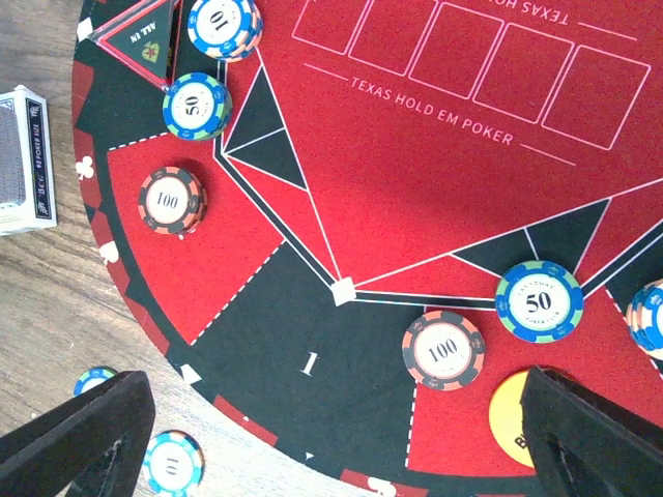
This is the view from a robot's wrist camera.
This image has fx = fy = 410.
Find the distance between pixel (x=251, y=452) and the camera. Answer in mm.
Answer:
I'd say 238 millimeters.
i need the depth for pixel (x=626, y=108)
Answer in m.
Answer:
That's 0.200 meters.
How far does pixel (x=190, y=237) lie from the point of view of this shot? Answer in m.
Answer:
The depth is 0.248 meters.
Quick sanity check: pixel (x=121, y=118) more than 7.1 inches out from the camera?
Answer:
yes
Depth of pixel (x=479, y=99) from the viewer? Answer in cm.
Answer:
Estimated at 21.5 centimeters.
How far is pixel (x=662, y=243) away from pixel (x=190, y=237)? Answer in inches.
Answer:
About 10.0 inches apart.
